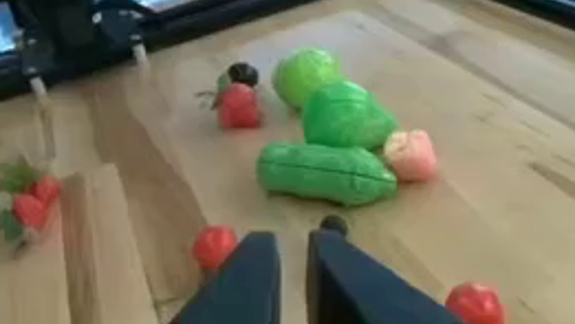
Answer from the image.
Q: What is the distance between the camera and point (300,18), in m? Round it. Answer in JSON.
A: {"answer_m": 0.71}
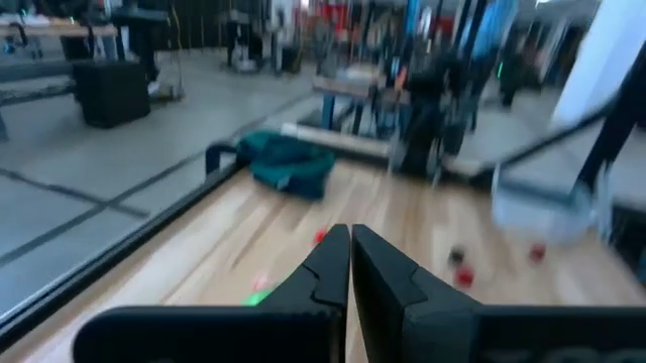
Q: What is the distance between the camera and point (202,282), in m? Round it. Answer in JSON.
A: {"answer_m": 0.42}
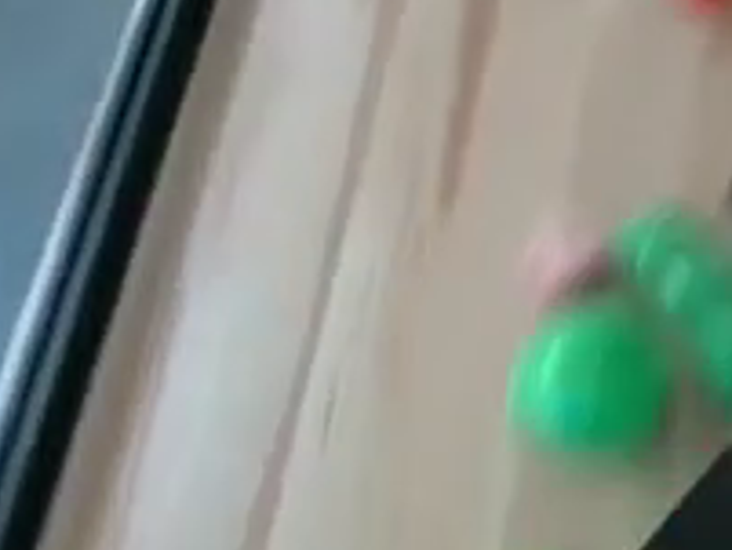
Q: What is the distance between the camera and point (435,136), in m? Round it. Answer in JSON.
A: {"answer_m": 0.49}
